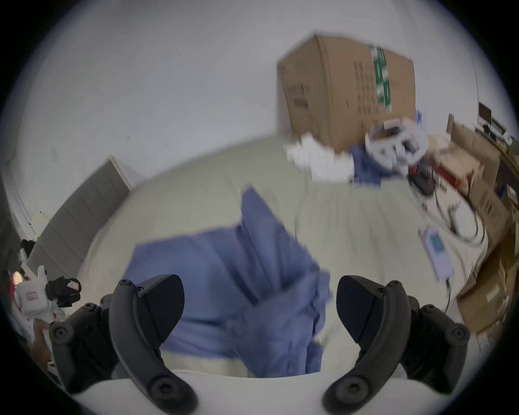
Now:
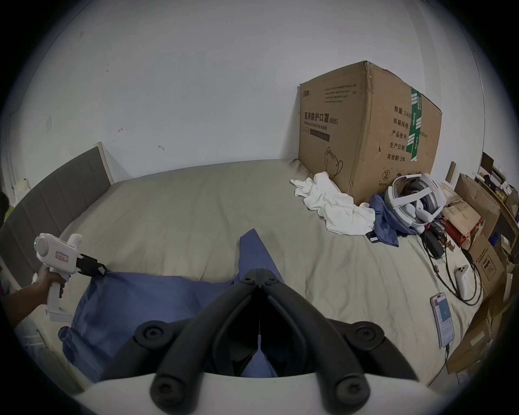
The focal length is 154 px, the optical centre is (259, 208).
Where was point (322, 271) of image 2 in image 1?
[308, 208]
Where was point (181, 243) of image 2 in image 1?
[200, 211]
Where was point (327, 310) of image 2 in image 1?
[311, 235]
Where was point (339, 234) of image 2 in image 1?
[322, 181]
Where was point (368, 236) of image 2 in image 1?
[349, 178]
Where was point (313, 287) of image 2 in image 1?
[299, 221]
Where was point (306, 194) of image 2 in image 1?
[296, 156]
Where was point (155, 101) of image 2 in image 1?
[152, 109]
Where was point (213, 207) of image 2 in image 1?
[221, 181]
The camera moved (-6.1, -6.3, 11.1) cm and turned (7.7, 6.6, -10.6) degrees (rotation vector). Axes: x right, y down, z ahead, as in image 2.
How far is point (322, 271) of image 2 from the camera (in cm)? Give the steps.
Match in image 1: (308, 208)
Lens distortion: too large to triangulate
Depth ≈ 29.9 cm
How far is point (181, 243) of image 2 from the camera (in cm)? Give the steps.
Match in image 1: (200, 211)
Lens distortion: too large to triangulate
Depth ≈ 37.7 cm
